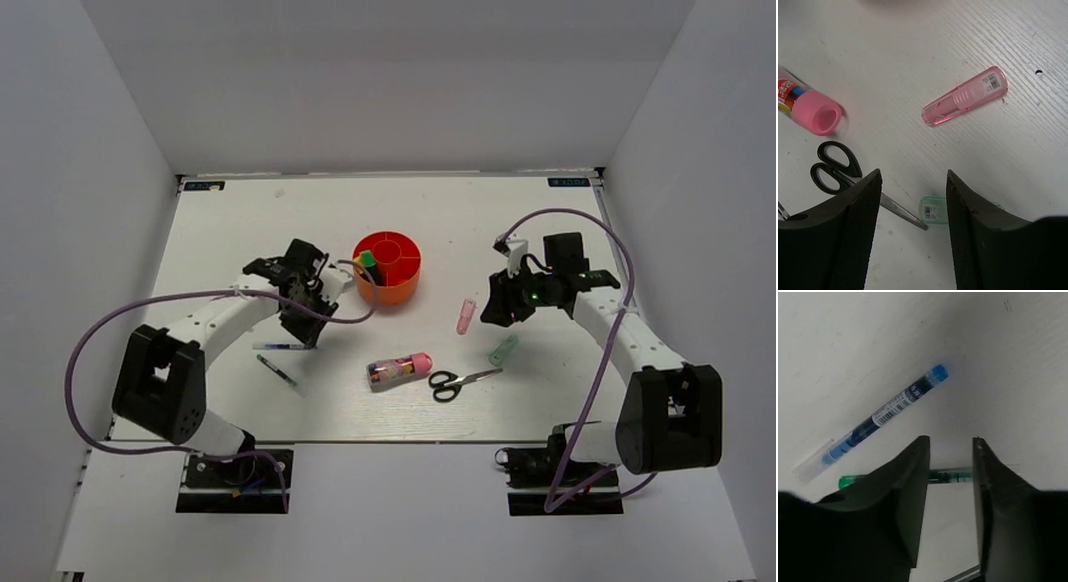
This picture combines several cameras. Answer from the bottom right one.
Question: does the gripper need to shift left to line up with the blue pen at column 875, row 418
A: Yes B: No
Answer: A

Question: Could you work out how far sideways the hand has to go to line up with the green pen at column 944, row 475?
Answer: Left 0.3 inches

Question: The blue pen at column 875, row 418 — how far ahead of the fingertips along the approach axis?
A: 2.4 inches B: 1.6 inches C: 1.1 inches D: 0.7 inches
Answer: B

